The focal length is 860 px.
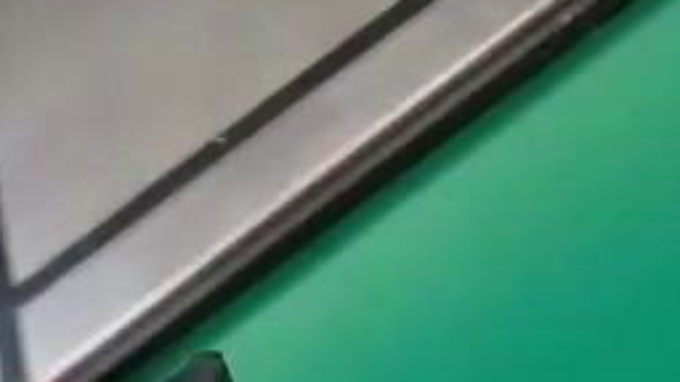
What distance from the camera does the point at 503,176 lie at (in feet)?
1.38

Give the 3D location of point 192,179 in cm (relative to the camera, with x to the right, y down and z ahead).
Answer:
(-32.8, -2.4, 196.9)

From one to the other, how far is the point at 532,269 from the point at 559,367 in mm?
50

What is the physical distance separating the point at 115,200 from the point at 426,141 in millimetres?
1716

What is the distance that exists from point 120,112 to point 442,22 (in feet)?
2.93

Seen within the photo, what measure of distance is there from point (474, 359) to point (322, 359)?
0.08m

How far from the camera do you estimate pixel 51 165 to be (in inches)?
89.59

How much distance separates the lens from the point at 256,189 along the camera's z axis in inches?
72.45

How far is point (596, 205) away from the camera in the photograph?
0.39 meters

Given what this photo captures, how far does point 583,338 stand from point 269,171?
1.52 meters

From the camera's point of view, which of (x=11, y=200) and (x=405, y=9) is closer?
(x=405, y=9)

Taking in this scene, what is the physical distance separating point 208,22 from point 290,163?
617 mm

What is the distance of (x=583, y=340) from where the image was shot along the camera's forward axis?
1.160 feet

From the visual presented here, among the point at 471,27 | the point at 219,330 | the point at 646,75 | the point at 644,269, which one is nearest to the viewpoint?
the point at 644,269

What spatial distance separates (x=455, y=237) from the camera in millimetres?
414

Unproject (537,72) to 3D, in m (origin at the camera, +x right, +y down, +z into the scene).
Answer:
(0.103, -0.061, 0.443)

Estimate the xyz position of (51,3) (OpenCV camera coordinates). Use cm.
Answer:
(-88.0, -57.2, 273.5)

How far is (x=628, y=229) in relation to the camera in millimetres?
371

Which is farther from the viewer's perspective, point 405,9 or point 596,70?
point 405,9

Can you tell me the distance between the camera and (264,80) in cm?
202.2

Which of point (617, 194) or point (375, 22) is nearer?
point (617, 194)

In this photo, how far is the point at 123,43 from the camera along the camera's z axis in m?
2.41

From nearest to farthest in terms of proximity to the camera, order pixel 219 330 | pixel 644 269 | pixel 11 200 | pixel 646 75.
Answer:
pixel 644 269 < pixel 646 75 < pixel 219 330 < pixel 11 200
